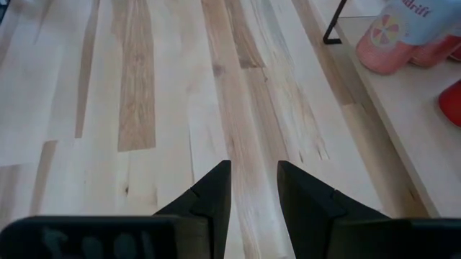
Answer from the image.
If this image were displayed mirrored, would the red can seen at x=450, y=96 show up on the left or right half?
Left
A graduated filter darkens the photo progressively toward its bottom edge. Which of the Spindrift can seen at x=412, y=21 or the red can seen at x=450, y=96 gets darkened more?
The red can
